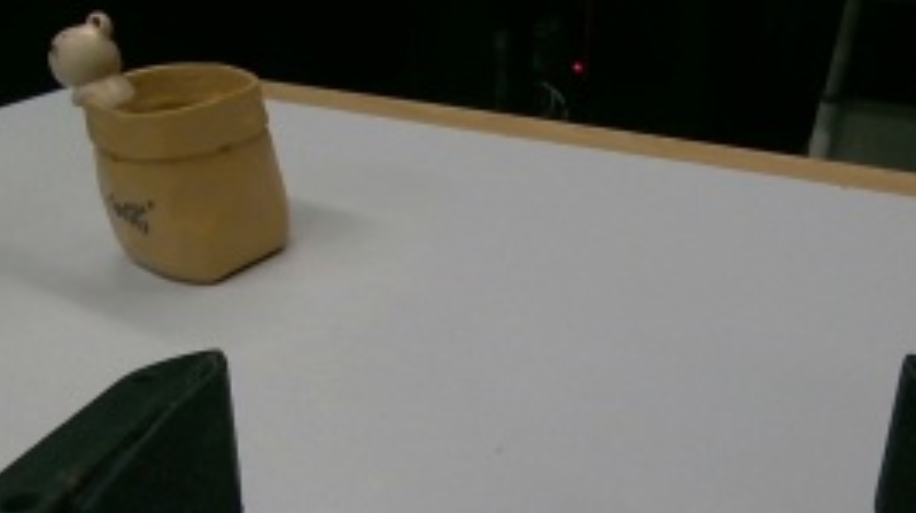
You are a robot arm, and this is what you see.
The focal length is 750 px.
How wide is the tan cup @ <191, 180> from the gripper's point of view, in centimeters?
7.7 centimeters

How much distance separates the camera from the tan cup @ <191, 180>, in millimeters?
305 millimeters

